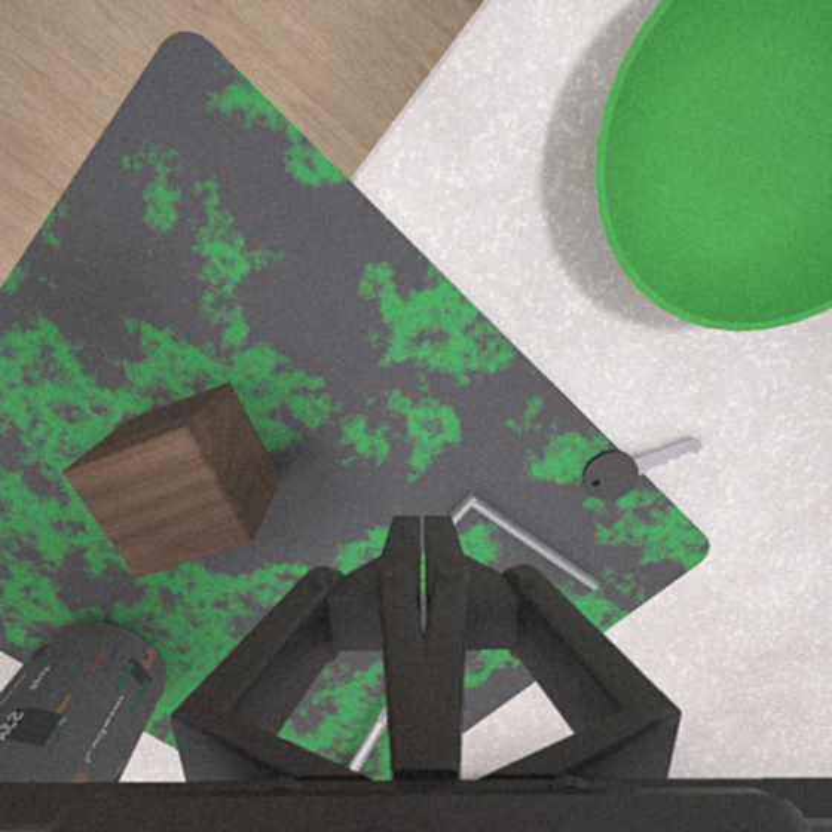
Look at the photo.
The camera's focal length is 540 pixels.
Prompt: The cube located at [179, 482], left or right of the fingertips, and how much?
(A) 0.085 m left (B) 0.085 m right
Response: A

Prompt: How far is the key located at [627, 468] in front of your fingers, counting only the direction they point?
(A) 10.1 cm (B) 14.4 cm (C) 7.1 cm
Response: A

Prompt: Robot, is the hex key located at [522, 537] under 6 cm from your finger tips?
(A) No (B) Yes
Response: A

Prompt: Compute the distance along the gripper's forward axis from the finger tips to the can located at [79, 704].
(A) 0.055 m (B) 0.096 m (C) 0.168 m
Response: A

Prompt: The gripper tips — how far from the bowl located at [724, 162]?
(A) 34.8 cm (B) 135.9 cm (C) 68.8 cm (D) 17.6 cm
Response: D

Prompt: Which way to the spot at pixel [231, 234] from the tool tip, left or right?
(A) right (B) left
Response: B

